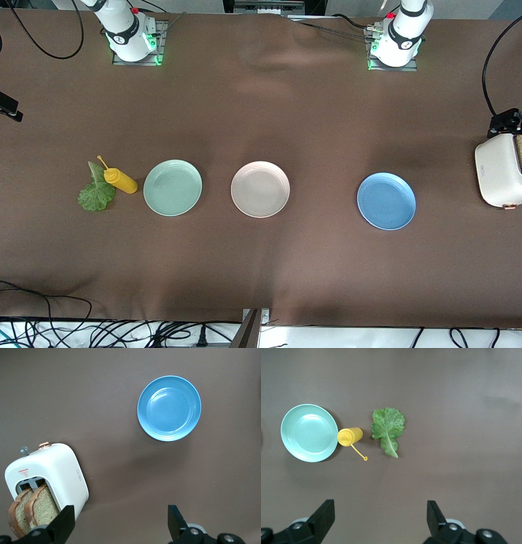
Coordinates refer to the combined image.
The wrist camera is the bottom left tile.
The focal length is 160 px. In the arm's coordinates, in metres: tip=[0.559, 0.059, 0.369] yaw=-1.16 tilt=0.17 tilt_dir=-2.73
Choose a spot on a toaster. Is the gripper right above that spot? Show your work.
Toaster: at (48, 474)
Where the gripper would land: (128, 437)
Error right in the picture ≈ -0.193 m
Error up in the picture ≈ -0.055 m
Picture right, in the arm's axes = (cos(yaw), sin(yaw)) = (cos(-1.16), sin(-1.16)) = (0.399, -0.917)
Picture up, in the arm's axes = (-sin(yaw), cos(yaw)) = (0.917, 0.399)
Move = error right × picture right + error up × picture up = -0.193 × (0.399, -0.917) + (-0.055) × (0.917, 0.399) = (-0.127, 0.155) m
New position = tip + move = (0.559, 0.059) + (-0.127, 0.155) = (0.432, 0.214) m
Length of the move = √((-0.127)² + 0.155²) = 0.200 m
Lined up (within 0.02 m)? 0.200 ≥ 0.02, so no
